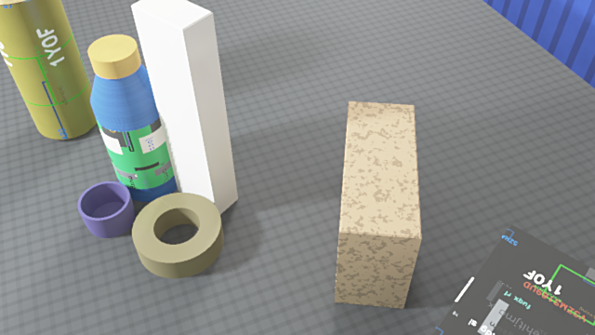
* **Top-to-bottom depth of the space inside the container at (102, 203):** 2.0 centimeters
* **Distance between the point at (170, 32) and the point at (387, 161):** 14.8 centimeters
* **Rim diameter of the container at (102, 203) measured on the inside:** 3.2 centimeters
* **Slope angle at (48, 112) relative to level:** 90°
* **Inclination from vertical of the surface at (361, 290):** 0°
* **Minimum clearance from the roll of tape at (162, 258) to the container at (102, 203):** 1.0 centimeters
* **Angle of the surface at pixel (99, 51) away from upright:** 90°
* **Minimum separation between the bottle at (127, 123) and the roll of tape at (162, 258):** 1.5 centimeters
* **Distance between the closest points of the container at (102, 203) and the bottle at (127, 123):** 0.4 centimeters
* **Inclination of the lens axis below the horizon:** 47°
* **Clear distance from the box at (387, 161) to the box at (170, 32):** 7.8 centimeters
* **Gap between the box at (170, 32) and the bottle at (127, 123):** 0.3 centimeters
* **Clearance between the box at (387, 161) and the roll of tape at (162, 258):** 8.1 centimeters
